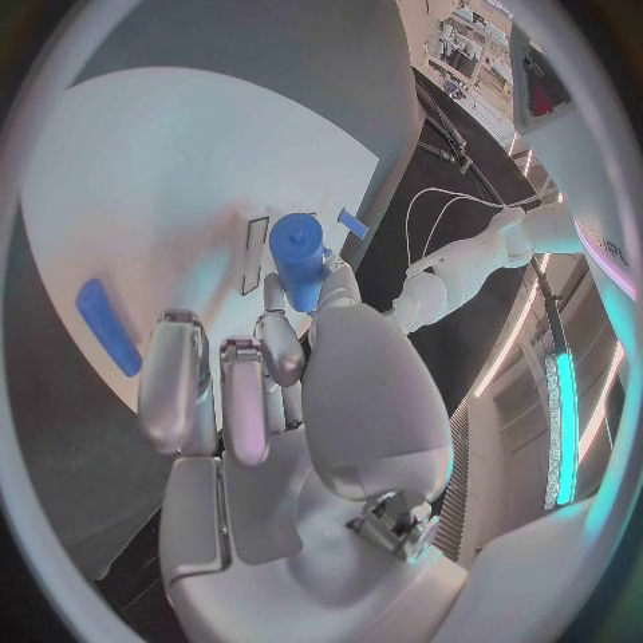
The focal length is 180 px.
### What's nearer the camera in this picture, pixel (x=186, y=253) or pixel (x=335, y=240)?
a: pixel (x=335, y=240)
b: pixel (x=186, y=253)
b

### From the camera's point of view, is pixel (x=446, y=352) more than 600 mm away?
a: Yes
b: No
a

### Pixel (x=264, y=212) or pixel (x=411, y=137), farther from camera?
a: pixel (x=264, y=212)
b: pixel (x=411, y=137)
b

